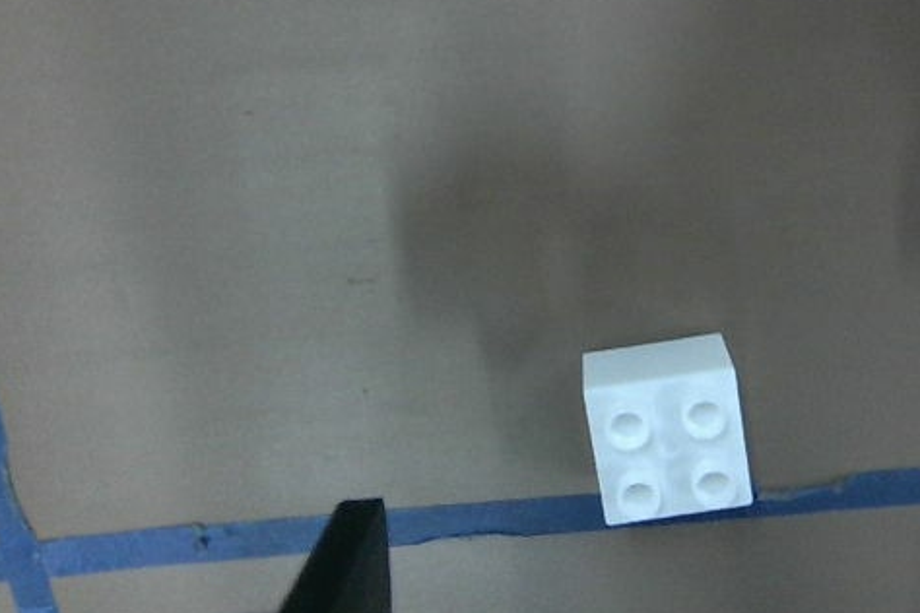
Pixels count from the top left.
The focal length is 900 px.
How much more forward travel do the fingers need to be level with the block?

Measured along the approach axis, the fingertips are short of the block by 2.9 centimetres.

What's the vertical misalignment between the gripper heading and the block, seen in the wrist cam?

Seen from the wrist camera, the block sits off the gripper axis vertically, at 1.1 centimetres up.

